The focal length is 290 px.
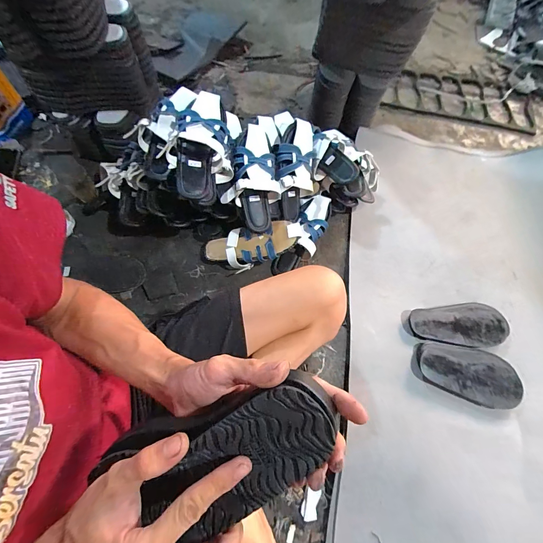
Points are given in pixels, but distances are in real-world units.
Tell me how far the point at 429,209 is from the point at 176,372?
32.21 inches

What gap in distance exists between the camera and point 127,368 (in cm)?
31.8

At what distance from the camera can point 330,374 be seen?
2.039 ft

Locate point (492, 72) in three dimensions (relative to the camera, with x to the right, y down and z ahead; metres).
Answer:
(0.844, -0.760, 1.102)

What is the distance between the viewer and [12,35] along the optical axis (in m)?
0.512

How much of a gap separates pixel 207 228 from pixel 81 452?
536mm

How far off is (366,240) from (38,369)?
0.720 m

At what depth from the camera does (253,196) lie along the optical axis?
2.145 feet

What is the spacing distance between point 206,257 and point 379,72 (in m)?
0.655

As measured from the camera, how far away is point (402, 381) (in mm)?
616

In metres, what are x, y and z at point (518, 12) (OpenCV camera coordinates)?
(1.004, -1.055, 1.173)

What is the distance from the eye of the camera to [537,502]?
558mm

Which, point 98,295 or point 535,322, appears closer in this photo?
point 98,295

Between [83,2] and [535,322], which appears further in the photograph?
[535,322]

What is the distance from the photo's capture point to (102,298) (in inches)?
14.97

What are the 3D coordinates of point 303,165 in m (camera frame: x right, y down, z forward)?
(0.075, -0.250, 0.677)

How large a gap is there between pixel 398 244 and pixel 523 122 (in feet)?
2.315

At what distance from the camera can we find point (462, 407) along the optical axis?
613 millimetres

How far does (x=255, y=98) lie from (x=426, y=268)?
77.7 centimetres

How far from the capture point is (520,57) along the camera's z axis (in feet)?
3.688

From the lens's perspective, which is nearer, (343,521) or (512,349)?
(343,521)

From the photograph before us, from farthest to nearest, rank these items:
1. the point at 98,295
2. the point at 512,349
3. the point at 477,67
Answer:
the point at 477,67
the point at 512,349
the point at 98,295

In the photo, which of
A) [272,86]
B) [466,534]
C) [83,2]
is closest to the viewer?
[83,2]
